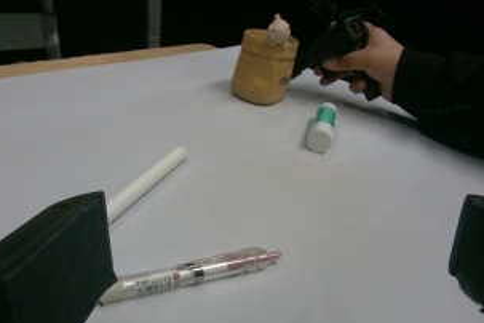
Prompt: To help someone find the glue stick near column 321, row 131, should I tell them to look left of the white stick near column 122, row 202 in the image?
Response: no

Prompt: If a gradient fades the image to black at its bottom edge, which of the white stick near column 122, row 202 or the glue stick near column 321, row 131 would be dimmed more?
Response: the white stick

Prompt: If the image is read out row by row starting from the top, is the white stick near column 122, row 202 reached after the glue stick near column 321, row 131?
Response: yes

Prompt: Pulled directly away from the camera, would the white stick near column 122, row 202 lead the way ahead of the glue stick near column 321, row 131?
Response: no

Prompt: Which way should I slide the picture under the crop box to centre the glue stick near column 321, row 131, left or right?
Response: left

